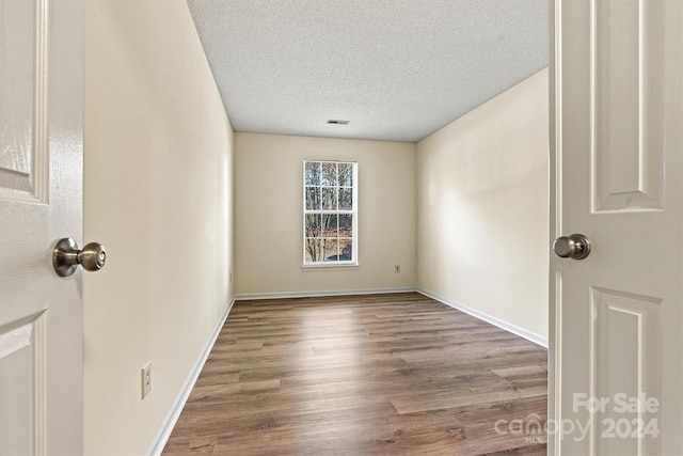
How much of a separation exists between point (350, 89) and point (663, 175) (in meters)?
2.89

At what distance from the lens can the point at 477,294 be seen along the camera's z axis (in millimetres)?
3596

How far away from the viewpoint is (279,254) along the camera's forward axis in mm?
4629

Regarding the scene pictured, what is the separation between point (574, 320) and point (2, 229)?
114cm

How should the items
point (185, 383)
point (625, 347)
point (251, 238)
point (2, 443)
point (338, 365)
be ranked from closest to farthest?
point (2, 443)
point (625, 347)
point (185, 383)
point (338, 365)
point (251, 238)

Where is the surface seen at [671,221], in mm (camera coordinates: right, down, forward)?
(612, -12, 562)

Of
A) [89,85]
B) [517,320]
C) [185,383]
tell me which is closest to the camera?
[89,85]

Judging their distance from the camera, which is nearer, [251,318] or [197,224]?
[197,224]

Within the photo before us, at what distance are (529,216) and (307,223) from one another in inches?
119

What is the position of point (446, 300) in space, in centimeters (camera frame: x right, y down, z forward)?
(146, 101, 420)

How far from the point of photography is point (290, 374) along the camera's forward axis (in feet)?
7.17

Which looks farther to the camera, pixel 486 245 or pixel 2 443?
pixel 486 245

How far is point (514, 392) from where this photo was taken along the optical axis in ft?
6.42

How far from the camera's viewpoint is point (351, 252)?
4.95 m

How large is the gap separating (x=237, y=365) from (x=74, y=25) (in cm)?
226

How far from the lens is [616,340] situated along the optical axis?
26.3 inches

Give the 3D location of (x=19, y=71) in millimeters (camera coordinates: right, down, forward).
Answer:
(-496, -242, 467)

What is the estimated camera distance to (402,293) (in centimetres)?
489

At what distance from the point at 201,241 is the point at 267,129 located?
2.56 m

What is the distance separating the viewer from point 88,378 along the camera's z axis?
34.7 inches

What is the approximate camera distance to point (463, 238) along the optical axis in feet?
12.7

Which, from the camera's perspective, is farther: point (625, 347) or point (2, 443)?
point (625, 347)

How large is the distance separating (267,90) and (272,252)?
2346 mm
